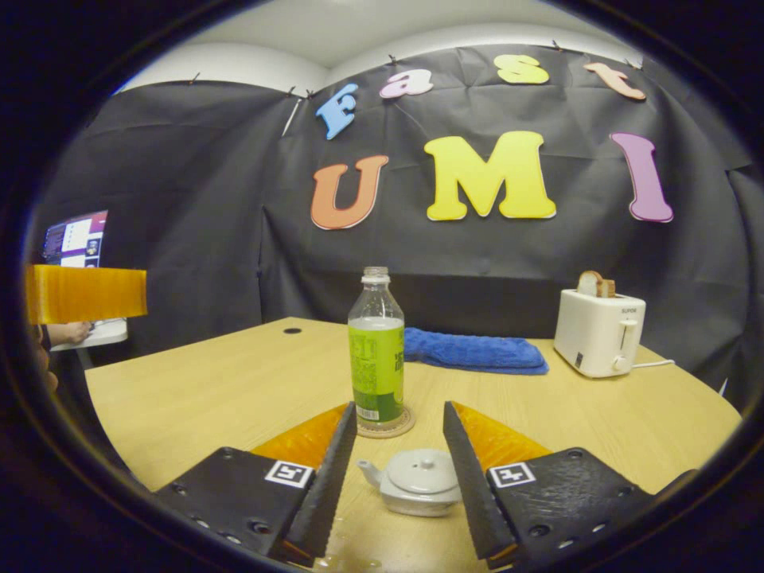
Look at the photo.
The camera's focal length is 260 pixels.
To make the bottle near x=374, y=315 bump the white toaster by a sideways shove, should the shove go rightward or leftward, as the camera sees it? rightward
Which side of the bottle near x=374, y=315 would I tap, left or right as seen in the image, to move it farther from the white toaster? right
